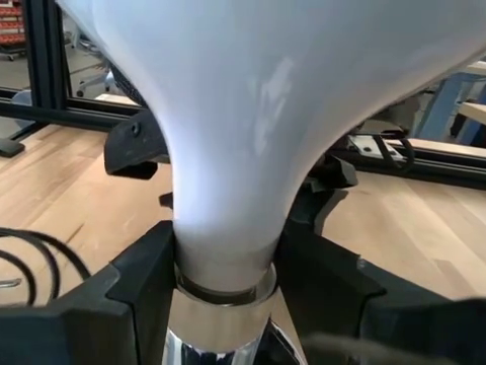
[request] The gripper needs to line up with the silvery collar @ (214,297); what side-to-side move does that take?
[reply] left 0.5 cm
[request] Quick one: depth of the silvery collar @ (214,297)?
[reply] 9.6 cm
